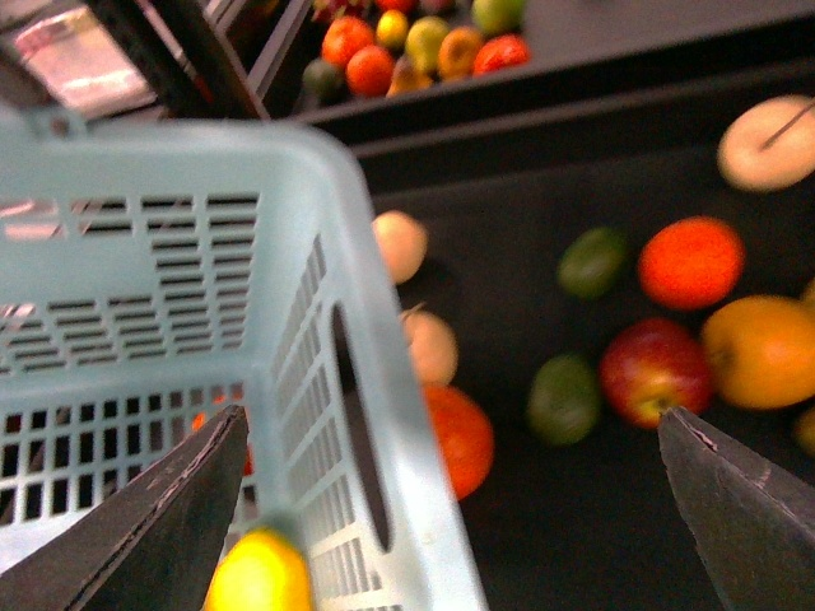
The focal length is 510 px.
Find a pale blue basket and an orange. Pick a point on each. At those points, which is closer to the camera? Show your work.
Pale blue basket: at (383, 369), depth ≈ 18.5 cm
Orange: at (688, 261), depth ≈ 43.8 cm
Comparison: 18.5 < 43.8
Answer: pale blue basket
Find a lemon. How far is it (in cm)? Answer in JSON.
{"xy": [261, 579], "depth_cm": 28.9}
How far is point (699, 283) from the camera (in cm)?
43.5
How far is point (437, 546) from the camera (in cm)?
15.6
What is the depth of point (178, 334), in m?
0.327
